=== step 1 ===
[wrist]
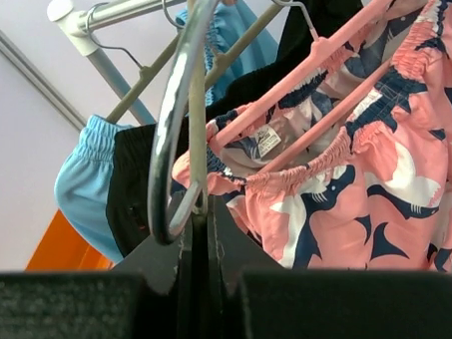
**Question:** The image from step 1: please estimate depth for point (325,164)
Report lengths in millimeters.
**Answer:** 317 mm

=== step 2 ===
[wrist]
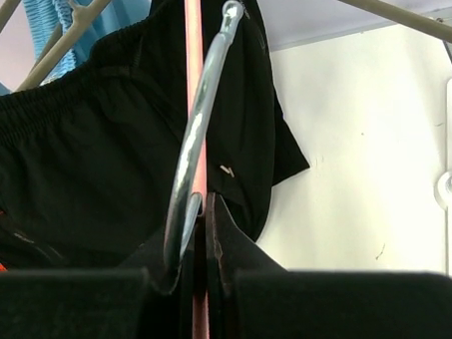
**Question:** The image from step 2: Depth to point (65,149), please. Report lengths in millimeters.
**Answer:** 318 mm

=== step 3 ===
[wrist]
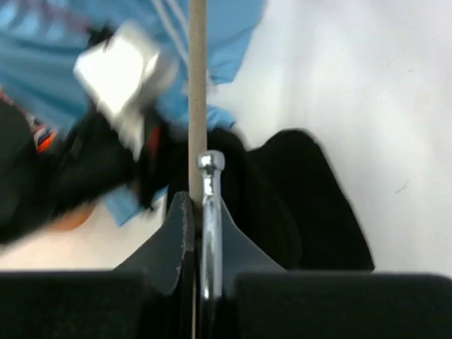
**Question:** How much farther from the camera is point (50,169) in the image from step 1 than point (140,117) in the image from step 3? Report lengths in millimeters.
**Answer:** 752 mm

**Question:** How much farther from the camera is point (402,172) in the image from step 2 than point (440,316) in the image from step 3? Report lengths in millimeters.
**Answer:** 563 mm

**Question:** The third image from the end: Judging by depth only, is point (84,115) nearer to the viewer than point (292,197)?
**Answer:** no

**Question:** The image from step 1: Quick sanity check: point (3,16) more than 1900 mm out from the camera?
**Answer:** no

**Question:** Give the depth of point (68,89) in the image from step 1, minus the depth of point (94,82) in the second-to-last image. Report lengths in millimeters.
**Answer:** 675 mm

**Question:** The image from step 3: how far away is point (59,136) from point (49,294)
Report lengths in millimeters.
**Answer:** 270 mm

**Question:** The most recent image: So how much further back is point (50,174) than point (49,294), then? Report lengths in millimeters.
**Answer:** 221 mm

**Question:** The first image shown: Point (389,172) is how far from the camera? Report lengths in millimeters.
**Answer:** 352 mm

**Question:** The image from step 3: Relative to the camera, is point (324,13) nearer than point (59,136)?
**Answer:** no

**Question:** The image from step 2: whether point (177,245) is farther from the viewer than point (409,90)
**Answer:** no

